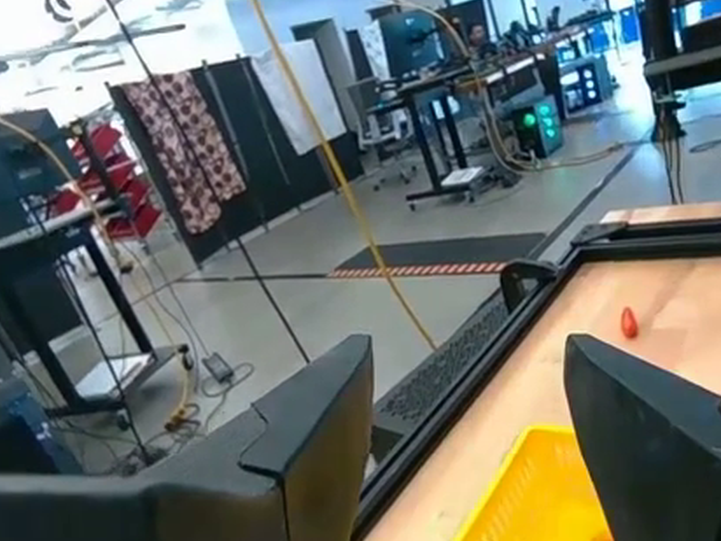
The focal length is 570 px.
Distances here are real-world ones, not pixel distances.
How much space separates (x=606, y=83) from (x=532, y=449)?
5462 millimetres

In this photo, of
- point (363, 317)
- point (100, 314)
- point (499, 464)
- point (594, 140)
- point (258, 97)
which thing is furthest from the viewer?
point (258, 97)

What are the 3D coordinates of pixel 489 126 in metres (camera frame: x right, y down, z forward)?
(1.029, -1.144, 4.438)

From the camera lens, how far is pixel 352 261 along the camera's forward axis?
389.0 cm

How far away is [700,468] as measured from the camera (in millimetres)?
61

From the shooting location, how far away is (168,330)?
12.186 ft

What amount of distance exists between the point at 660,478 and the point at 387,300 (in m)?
3.006

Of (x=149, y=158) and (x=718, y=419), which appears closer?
(x=718, y=419)

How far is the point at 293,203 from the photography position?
5735mm

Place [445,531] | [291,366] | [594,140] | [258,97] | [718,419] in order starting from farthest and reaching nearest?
[258,97], [594,140], [291,366], [445,531], [718,419]

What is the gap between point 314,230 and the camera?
5.145 m

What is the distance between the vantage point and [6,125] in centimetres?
257.6

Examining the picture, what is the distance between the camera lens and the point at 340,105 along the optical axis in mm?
5387

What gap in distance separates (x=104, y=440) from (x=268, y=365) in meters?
0.784

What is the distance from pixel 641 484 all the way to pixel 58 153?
3177 mm

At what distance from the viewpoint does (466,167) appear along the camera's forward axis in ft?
15.450

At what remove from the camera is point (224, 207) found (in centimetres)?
530.4

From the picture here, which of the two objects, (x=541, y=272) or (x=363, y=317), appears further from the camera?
(x=363, y=317)

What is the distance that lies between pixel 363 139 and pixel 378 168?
473 mm

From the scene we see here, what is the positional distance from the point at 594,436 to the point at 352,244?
421.5 centimetres

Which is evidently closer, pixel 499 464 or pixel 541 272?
pixel 499 464

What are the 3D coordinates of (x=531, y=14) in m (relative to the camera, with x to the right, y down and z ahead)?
(1.458, -2.185, 4.695)

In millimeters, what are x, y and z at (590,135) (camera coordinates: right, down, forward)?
(1989, -1166, 4708)
